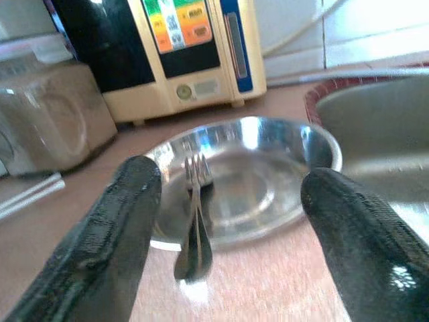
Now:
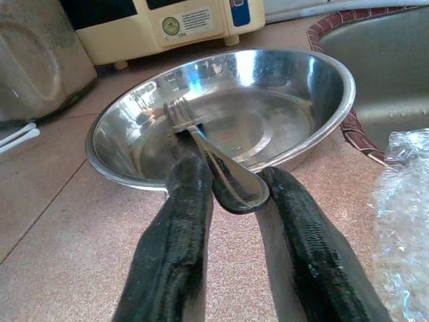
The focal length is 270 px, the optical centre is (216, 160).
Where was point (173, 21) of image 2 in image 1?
[186, 88]
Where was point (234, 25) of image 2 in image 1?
[239, 93]
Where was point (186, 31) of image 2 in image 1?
[196, 97]
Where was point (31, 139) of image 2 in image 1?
[58, 191]
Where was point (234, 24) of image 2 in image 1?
[239, 91]
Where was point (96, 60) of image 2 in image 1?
[117, 118]
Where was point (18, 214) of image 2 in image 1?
[40, 259]
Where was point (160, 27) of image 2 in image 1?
[175, 93]
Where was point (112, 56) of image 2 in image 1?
[132, 115]
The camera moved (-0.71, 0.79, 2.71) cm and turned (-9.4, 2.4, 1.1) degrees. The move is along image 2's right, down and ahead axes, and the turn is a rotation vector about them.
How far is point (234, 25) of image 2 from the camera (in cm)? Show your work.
In image 1: (239, 93)
Lens distortion: small
Without the rotation = (239, 93) rotated by (9.4, -2.4, -1.1) degrees = (227, 43)
Parallax in y = 43 - 25 = 18 px
Pixels from centre = 43 - 160 = -117 px
Depth = (focal length * move down - pixels from centre * move ahead) / parallax = (270 * 0.79 - (-117) * 2.71) / 18 = (213.3 - (-317.07)) / 18 = 530.37 / 18 = 29.5 cm
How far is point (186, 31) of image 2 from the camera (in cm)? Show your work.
In image 1: (196, 97)
Lens distortion: small
Without the rotation = (196, 97) rotated by (9.4, -2.4, -1.1) degrees = (181, 48)
Parallax in y = 48 - 31 = 17 px
Pixels from centre = 48 - 160 = -112 px
Depth = (focal length * move down - pixels from centre * move ahead) / parallax = (270 * 0.79 - (-112) * 2.71) / 17 = (213.3 - (-303.52)) / 17 = 516.82 / 17 = 30.4 cm
